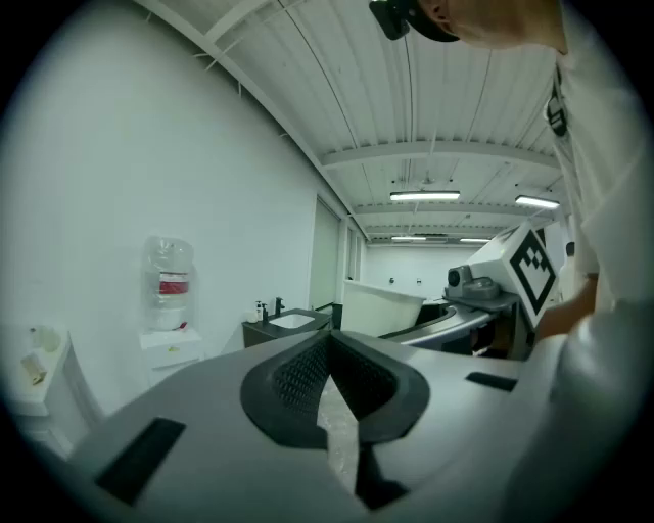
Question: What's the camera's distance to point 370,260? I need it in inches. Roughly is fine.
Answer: 200

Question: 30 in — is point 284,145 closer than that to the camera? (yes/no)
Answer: No.

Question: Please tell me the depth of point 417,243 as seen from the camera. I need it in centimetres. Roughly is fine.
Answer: 458

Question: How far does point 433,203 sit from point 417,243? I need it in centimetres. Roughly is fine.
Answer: 175

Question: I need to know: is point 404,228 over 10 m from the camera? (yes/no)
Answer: No.

